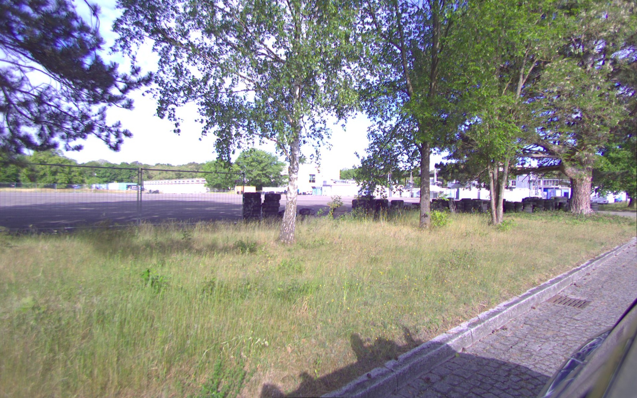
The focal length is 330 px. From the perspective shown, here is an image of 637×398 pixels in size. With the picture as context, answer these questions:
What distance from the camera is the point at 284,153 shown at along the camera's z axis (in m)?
8.76

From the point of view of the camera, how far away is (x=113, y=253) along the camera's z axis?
5.57 metres

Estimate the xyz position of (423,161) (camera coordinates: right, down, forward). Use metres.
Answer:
(3.36, -1.00, 10.09)

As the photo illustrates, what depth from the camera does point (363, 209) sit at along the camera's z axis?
39.1ft

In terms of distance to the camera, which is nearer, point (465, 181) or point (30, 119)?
point (30, 119)

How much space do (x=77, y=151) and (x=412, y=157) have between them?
9.98 m

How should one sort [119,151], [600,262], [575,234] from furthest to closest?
[575,234]
[119,151]
[600,262]

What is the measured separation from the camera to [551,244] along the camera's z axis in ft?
26.7

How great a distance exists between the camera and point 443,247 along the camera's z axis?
22.8 ft

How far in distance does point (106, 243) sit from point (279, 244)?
323cm

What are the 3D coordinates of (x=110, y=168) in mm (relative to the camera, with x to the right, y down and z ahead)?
(-6433, -814, 10384)

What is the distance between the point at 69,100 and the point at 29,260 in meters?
3.90

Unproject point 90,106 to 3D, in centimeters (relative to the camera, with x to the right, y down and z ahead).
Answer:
(-513, -195, 756)

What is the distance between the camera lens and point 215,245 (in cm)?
697

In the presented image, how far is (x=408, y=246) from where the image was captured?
712cm

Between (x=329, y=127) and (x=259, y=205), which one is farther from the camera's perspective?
(x=259, y=205)

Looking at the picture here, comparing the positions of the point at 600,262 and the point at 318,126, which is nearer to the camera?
the point at 600,262

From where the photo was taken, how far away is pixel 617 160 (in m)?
36.1

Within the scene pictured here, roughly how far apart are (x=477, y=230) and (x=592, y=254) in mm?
2732

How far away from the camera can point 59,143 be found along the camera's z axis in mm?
8219

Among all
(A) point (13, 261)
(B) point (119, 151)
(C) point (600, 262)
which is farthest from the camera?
(B) point (119, 151)

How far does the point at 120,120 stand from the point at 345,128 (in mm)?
7018

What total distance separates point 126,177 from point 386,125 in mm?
9082
